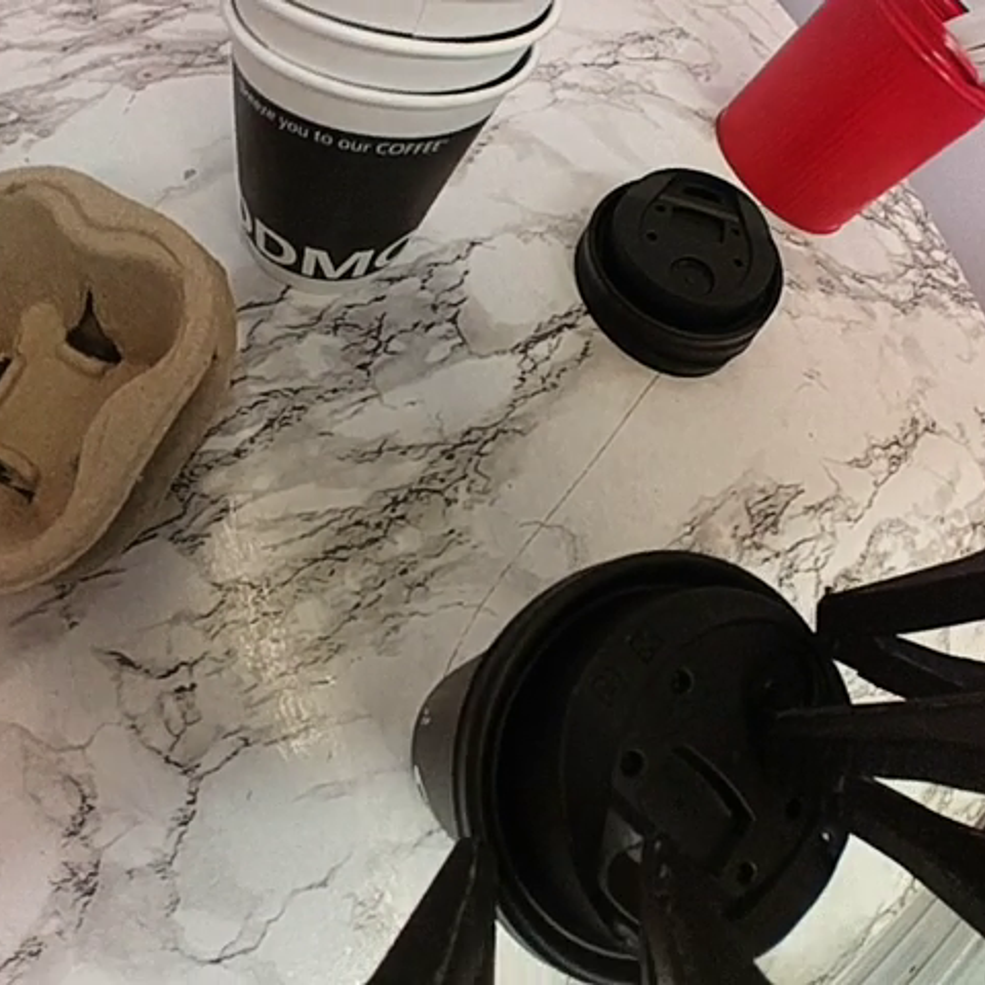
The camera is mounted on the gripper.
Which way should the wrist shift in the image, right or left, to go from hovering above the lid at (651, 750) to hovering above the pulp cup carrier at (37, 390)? left
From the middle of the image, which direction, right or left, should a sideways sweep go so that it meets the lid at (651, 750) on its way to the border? right
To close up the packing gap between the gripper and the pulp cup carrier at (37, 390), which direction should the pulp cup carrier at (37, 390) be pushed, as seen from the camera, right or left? right
